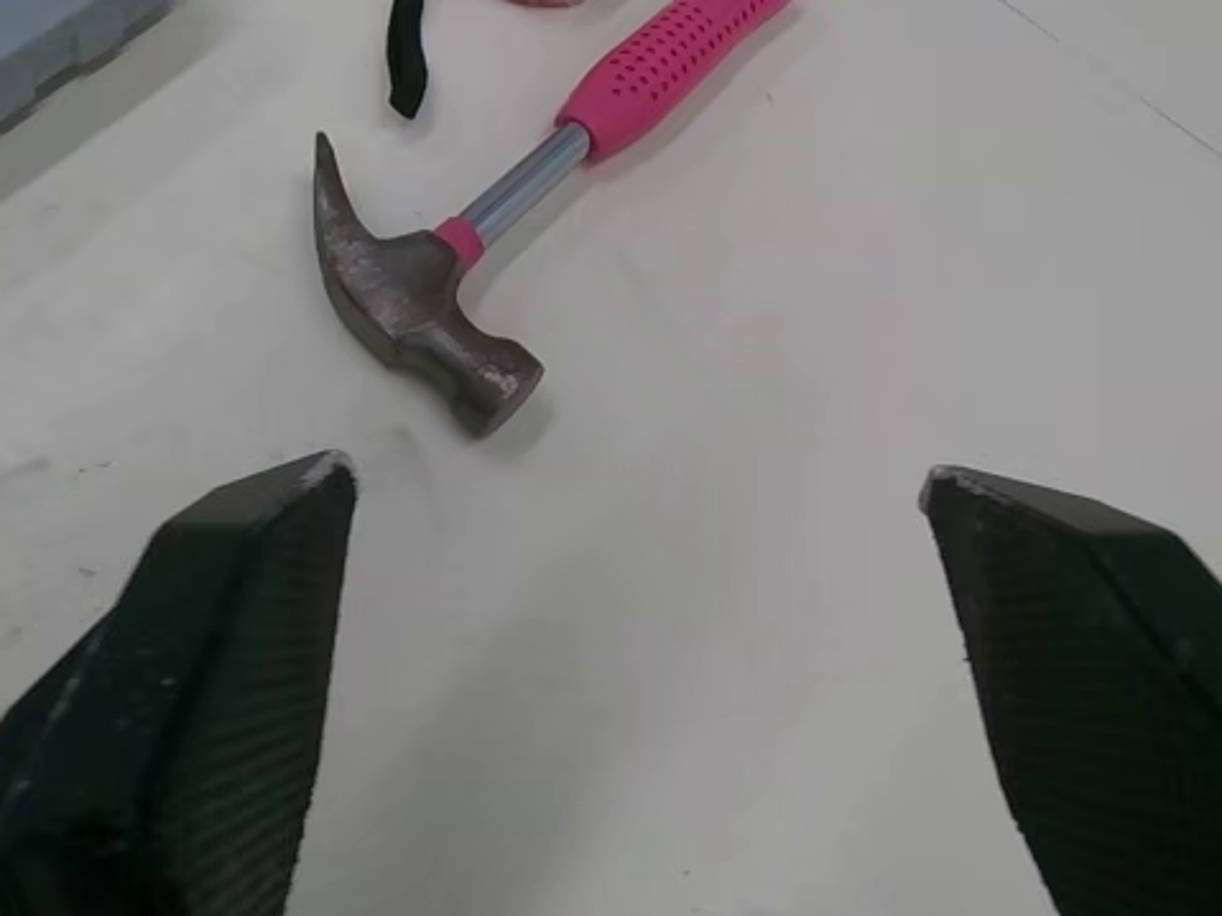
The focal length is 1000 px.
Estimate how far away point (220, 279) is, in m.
0.22
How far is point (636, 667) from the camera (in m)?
0.21
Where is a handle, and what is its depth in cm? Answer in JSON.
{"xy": [633, 88], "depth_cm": 25.5}
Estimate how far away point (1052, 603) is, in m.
0.08
